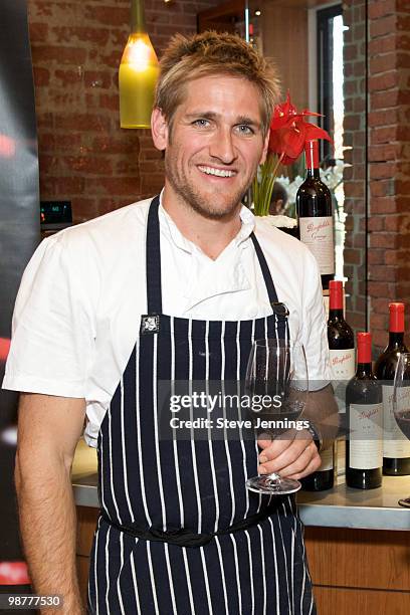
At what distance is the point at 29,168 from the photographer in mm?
1917

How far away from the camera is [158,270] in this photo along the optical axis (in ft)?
5.22

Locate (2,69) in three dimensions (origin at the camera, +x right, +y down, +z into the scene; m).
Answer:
(-0.44, -0.52, 1.90)

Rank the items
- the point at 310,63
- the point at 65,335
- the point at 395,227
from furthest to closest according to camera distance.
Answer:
1. the point at 310,63
2. the point at 395,227
3. the point at 65,335

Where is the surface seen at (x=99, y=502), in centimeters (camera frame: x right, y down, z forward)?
(-19, 36, 159)

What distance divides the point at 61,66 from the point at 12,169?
2.64 meters

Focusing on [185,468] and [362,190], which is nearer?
[185,468]

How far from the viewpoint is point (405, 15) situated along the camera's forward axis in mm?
4516

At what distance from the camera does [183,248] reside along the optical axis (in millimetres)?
1627

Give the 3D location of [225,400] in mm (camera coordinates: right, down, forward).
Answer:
(37, 166, 1560)

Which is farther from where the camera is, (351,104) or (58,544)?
(351,104)

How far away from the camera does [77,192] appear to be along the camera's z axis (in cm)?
445

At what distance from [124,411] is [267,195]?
2.89 feet

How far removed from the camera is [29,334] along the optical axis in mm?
1492

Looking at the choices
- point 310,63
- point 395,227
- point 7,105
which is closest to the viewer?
point 7,105

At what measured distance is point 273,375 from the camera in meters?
1.39

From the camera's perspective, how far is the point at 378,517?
1721 millimetres

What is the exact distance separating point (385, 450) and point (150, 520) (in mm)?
629

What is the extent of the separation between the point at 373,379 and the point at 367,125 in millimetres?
3127

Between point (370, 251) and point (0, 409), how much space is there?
3120 mm

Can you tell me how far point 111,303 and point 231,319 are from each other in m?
0.24

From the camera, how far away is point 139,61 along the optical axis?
10.4 ft

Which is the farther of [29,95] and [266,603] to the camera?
[29,95]
